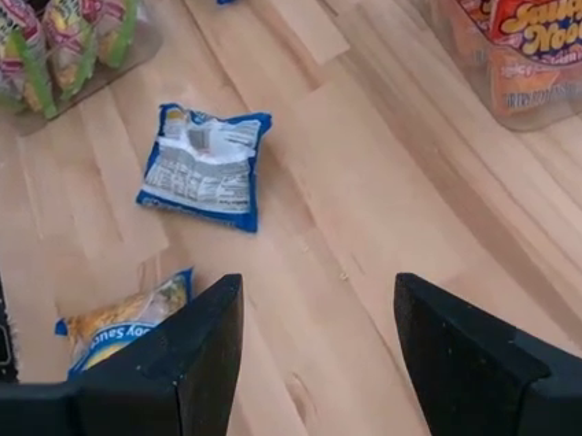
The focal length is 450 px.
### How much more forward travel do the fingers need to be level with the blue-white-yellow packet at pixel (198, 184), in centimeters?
Roughly 32.2 cm ahead of the tips.

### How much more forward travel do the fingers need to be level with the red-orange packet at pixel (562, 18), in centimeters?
Roughly 29.7 cm ahead of the tips.

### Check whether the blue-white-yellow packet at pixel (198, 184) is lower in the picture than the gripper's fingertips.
No.

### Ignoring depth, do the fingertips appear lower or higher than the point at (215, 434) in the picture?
The fingertips are higher in the picture.

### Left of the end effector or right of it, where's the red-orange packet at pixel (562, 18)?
That's right.

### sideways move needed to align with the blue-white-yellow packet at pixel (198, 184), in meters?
0.093 m to the left or so.

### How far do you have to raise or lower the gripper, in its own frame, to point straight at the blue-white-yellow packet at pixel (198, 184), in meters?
The gripper should go 0.070 m down.

